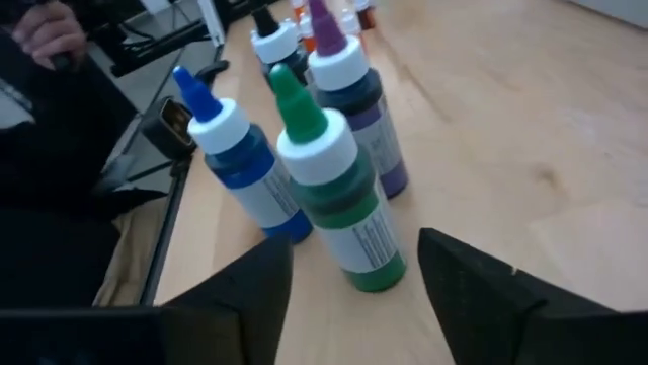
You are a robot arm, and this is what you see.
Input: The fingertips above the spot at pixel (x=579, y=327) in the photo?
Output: yep
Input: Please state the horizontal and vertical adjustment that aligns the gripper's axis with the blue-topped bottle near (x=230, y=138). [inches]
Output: left: 2.2 inches, up: 0.8 inches
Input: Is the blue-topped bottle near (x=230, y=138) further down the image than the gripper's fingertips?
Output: nope
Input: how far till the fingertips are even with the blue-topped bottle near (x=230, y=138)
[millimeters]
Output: about 61 millimeters
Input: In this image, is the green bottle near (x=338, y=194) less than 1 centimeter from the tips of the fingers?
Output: nope
